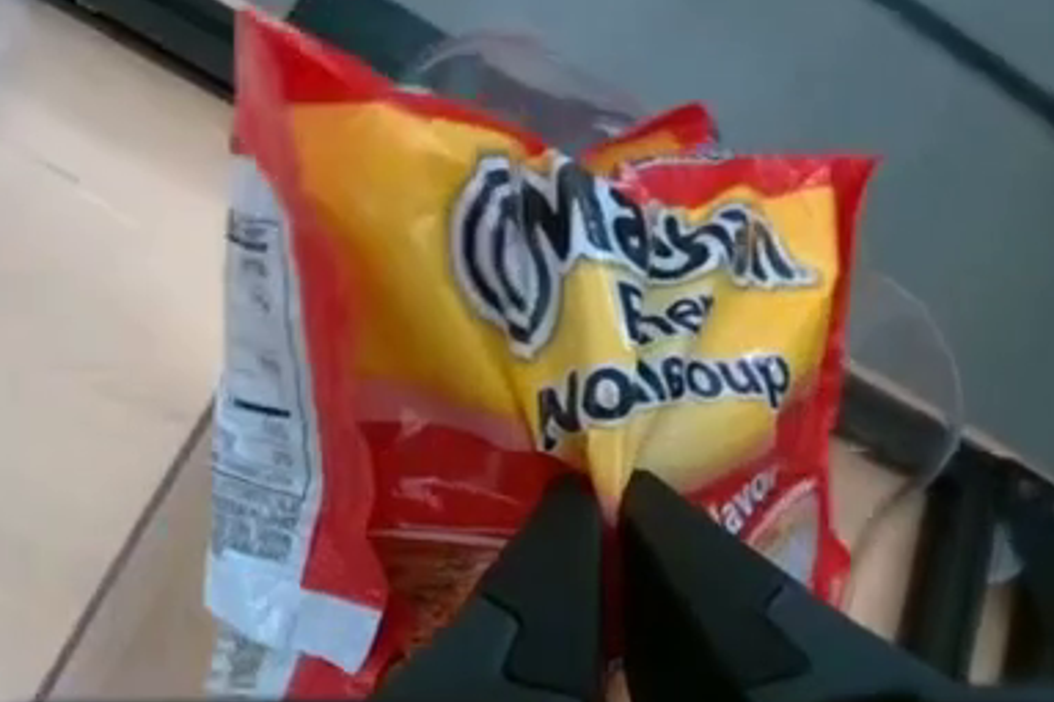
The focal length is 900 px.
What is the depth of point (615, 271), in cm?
10.7
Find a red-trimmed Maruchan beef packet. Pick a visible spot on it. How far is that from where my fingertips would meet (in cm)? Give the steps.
Where the fingertips would meet: at (602, 528), depth ≈ 10.9 cm
Red-trimmed Maruchan beef packet: at (524, 315), depth ≈ 10.4 cm
Ahead = object depth - fingertip depth = 10.4 - 10.9 = -0.5 cm
Right of the fingertips ≈ -0.9 cm
Down from the fingertips ≈ -2.6 cm
Total distance = √(ahead² + right² + down²) = √((-0.5)² + (-0.9)² + (-2.6)²) = 2.8 cm
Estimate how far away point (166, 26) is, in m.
0.28
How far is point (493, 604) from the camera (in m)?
0.07
